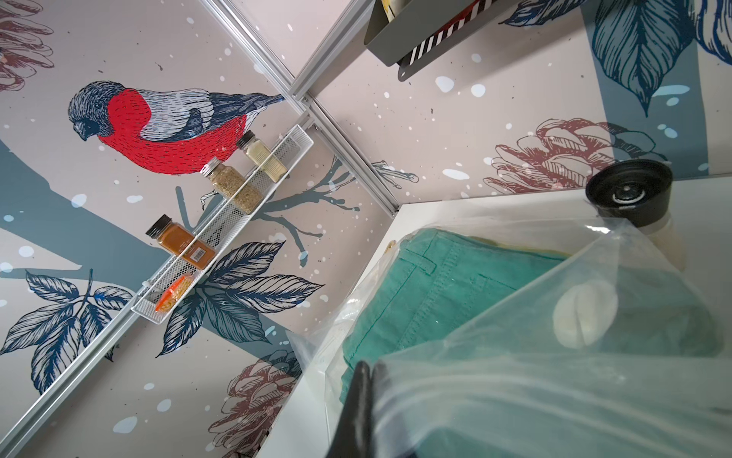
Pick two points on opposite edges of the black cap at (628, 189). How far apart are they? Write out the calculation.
Physical size ≈ 6.3 cm
Endpoints: (622, 217), (635, 159)
Size in the image = √((635 - 622)² + (217 - 159)²) = 59 px
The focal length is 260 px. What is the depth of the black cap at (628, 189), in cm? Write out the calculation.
Depth = focal length × physical size / size in the image = 260 × 6.3 / 59 = 27.8 cm
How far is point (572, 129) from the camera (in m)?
0.410
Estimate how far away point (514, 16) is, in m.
0.351
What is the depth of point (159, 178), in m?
0.537
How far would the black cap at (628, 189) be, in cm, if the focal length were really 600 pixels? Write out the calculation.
Depth = focal length × physical size / size in the image = 600 × 6.3 / 59 = 64.1 cm
